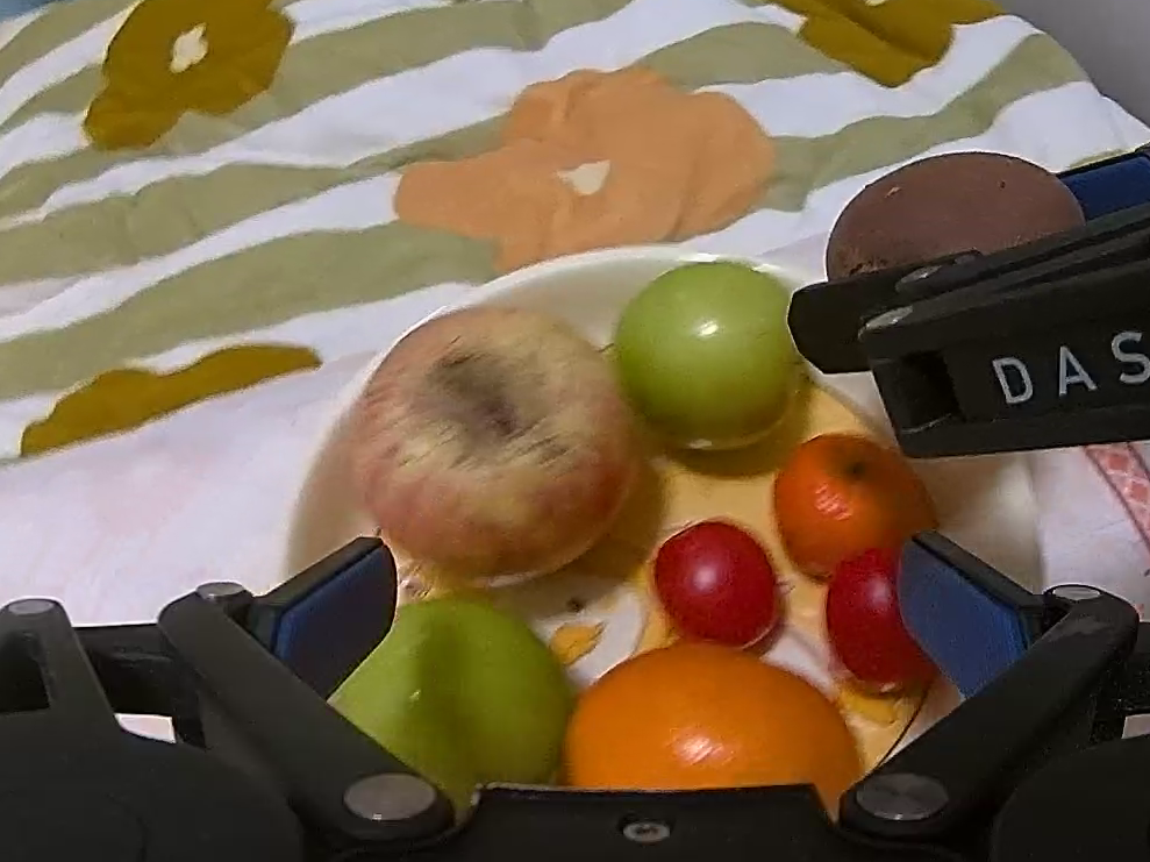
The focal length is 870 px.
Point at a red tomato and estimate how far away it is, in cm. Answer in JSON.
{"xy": [715, 579], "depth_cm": 20.5}
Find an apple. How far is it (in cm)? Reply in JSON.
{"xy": [488, 443], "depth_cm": 19.4}
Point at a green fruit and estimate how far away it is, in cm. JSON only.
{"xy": [463, 695], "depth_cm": 16.4}
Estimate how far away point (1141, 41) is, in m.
0.818
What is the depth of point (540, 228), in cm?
60.4
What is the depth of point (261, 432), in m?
0.283
